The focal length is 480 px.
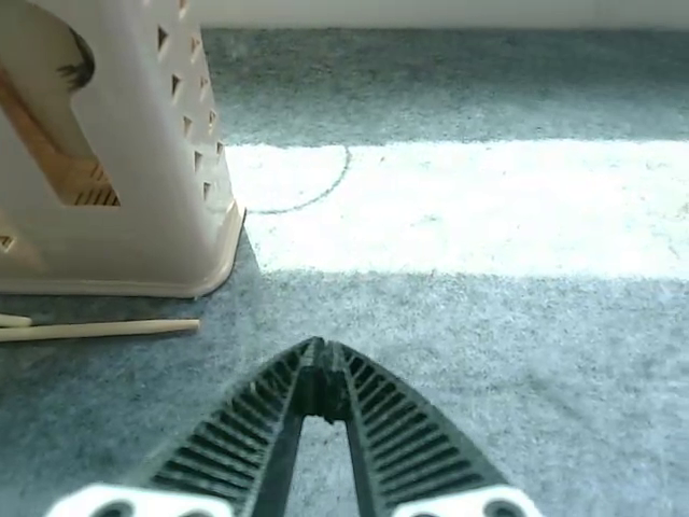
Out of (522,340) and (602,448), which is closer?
(602,448)

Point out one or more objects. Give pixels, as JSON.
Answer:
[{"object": "thin wire", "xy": [327, 192]}]

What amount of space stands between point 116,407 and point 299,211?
12.6cm

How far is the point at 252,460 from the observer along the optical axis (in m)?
0.082

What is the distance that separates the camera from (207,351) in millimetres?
206

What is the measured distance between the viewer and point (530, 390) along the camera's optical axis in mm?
198

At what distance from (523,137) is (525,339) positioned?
148 millimetres

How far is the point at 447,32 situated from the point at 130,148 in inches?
12.18

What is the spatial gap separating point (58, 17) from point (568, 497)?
217 mm

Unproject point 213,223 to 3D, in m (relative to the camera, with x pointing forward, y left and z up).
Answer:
(0.215, 0.063, 0.016)

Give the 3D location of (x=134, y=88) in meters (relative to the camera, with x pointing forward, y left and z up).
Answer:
(0.144, 0.066, 0.051)

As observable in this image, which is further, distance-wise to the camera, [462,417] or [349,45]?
[349,45]

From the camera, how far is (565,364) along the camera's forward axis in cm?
20.6

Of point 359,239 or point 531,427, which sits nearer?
point 531,427

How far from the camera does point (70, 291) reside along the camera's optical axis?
22.0 centimetres

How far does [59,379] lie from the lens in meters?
0.197

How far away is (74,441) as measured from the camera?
181 millimetres

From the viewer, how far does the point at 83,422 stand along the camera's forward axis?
0.186m
